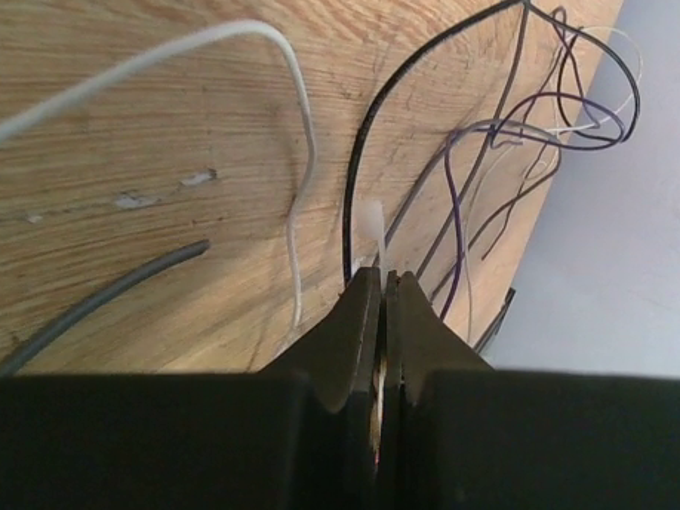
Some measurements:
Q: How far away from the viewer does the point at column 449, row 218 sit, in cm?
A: It's roughly 31.3 centimeters from the lens.
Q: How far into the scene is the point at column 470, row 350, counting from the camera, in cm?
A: Close to 9.0 centimeters.
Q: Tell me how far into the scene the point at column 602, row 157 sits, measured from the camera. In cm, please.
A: 68.9 centimeters.
